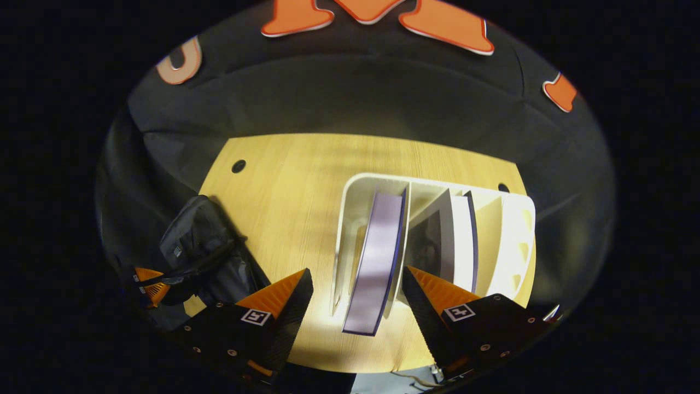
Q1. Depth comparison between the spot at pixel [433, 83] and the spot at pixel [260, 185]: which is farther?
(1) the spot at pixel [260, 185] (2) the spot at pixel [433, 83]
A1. 1

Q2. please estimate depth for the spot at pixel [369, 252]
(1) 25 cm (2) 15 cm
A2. 2

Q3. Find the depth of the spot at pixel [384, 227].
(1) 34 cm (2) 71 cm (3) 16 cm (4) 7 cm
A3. 3

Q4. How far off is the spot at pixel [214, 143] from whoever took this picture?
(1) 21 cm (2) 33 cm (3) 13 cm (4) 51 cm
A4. 4

